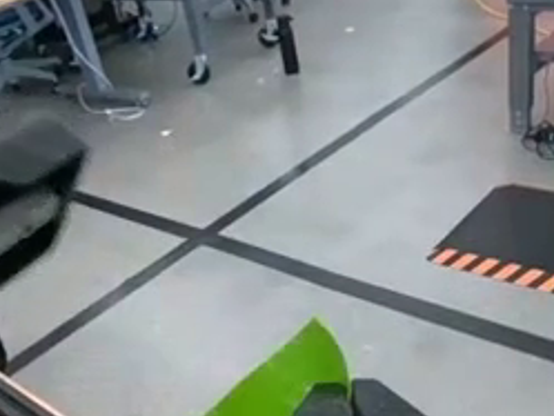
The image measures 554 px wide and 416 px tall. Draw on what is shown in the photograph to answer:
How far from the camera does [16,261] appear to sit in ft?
0.729

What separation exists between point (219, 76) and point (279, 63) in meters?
0.325

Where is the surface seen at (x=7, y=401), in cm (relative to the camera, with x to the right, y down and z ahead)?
(-19.4, 13.9, 50.3)

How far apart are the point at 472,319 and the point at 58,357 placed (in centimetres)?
113.1

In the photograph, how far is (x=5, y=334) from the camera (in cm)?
213.8

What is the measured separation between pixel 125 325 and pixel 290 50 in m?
2.086

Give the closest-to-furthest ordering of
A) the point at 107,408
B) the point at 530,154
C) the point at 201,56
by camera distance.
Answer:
1. the point at 107,408
2. the point at 530,154
3. the point at 201,56

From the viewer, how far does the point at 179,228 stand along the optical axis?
252.2 cm

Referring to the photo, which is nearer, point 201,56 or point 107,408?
point 107,408

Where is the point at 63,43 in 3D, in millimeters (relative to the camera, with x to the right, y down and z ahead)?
(-1255, -953, 4335)

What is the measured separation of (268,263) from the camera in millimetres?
2224

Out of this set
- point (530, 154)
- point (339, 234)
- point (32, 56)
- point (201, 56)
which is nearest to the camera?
point (339, 234)

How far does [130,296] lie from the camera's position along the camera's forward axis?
86.68 inches

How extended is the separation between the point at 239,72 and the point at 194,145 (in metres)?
0.869

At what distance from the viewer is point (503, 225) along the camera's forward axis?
2152 mm

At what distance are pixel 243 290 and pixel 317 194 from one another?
572 millimetres

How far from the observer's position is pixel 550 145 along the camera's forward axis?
8.307 feet

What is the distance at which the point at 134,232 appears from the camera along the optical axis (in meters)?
2.560

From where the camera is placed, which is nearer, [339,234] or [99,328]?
[99,328]

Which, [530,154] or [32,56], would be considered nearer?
[530,154]

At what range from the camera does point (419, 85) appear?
3241mm

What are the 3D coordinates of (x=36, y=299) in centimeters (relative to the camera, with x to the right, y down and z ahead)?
(-77.3, 29.5, 228.6)

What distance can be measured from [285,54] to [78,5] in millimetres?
1045
